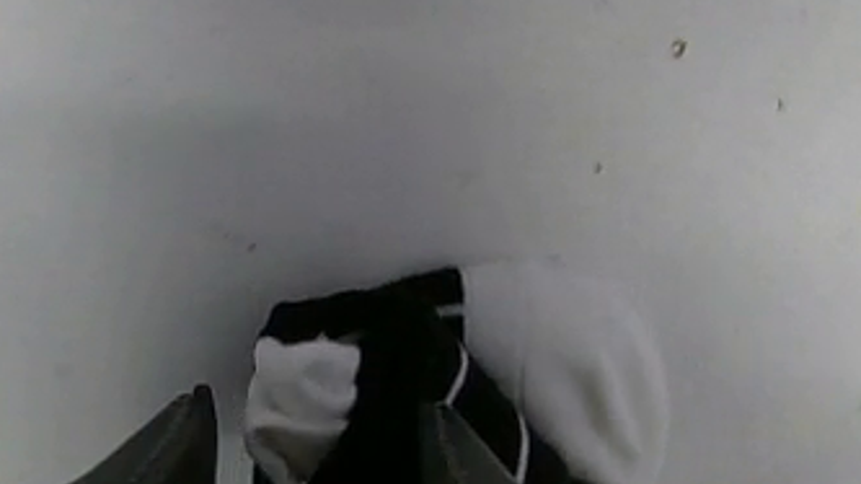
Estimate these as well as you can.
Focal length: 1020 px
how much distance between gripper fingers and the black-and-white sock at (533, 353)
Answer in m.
About 0.050 meters
